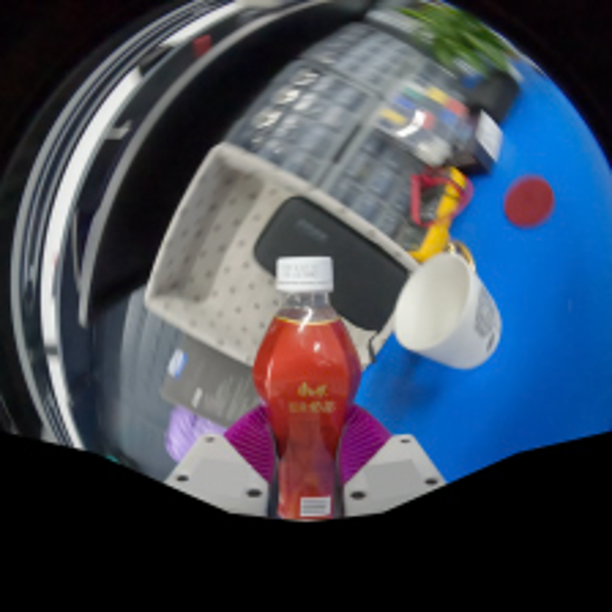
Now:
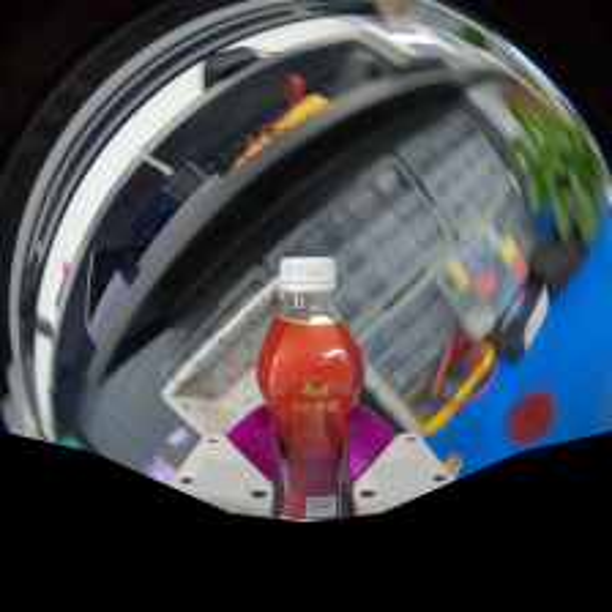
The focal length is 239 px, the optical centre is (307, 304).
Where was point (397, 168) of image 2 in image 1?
[306, 65]
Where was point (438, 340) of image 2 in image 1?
[404, 182]
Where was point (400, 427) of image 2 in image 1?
[393, 261]
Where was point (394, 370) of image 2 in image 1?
[370, 219]
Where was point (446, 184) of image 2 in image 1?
[357, 66]
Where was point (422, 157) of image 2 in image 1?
[326, 54]
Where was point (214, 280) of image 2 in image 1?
hidden
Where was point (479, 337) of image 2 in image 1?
[439, 162]
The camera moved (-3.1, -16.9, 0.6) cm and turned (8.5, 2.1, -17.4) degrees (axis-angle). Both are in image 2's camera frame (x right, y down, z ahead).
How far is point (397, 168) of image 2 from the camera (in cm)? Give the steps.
Same point in image 1: (306, 65)
Lens distortion: too large to triangulate
Depth by eye ≈ 32.5 cm
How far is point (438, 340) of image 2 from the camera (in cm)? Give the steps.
Same point in image 1: (404, 182)
Lens distortion: too large to triangulate
Depth by eye ≈ 38.8 cm
